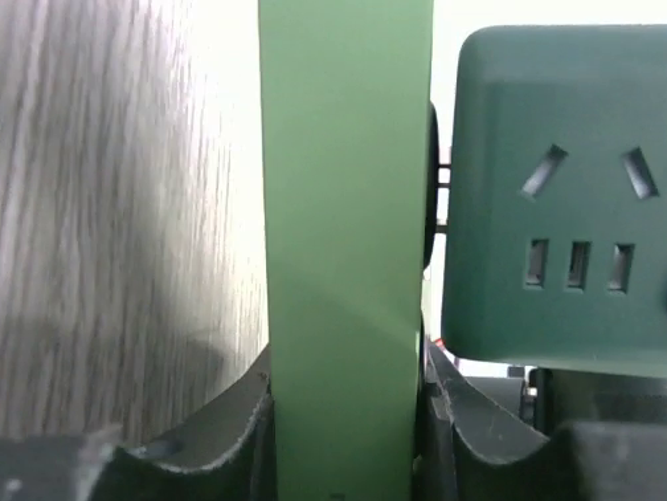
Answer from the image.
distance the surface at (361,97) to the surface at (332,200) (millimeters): 16
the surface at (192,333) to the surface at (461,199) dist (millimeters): 83
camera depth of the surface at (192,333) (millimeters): 135
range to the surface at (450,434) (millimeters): 78
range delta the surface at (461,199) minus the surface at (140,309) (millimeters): -38
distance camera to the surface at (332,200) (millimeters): 84
